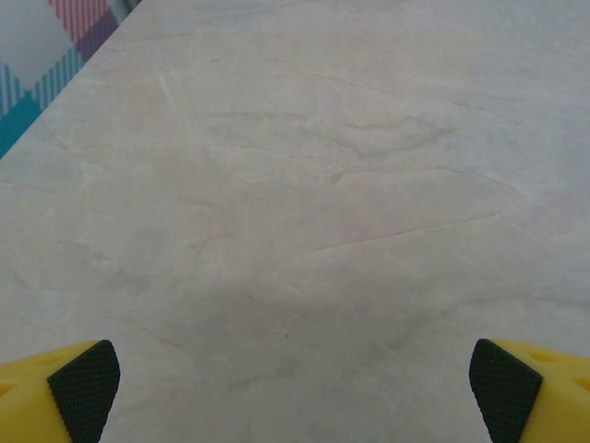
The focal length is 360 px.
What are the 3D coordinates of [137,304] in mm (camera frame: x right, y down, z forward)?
(-79, 42, 187)

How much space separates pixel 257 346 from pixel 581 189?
188 millimetres

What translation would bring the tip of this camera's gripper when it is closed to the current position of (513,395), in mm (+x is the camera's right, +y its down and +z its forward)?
(47, 2, -17)

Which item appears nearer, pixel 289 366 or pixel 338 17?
pixel 289 366

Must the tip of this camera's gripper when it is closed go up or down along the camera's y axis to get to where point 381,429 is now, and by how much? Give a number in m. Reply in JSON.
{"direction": "down", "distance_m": 0.046}

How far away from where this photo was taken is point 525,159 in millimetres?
209

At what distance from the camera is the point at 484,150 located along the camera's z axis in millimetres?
217

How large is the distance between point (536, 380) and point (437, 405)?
0.086 metres

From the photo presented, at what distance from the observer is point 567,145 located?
0.692 ft

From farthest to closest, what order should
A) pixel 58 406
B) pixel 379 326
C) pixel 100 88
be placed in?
1. pixel 100 88
2. pixel 379 326
3. pixel 58 406

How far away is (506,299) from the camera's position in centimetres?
16.4

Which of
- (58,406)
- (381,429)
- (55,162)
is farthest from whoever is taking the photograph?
(55,162)

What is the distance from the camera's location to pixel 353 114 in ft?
0.824

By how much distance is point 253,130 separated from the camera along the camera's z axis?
255mm

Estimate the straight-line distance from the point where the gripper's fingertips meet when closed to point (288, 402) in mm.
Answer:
71

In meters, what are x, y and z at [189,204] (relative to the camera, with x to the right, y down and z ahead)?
(-0.062, -0.011, 0.223)

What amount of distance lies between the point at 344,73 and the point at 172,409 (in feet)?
0.826

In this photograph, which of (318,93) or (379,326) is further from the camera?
(318,93)

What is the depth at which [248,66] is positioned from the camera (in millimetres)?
305

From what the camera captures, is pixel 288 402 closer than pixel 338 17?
Yes

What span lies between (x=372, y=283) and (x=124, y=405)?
12.6cm

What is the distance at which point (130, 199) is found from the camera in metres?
0.232

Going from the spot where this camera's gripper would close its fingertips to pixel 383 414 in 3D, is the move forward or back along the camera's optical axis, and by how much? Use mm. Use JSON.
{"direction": "forward", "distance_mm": 51}

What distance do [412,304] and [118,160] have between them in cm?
21.6

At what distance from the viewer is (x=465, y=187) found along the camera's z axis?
203 mm

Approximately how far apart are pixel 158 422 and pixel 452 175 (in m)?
0.196

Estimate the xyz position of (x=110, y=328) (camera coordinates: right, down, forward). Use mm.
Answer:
(-91, 53, 181)
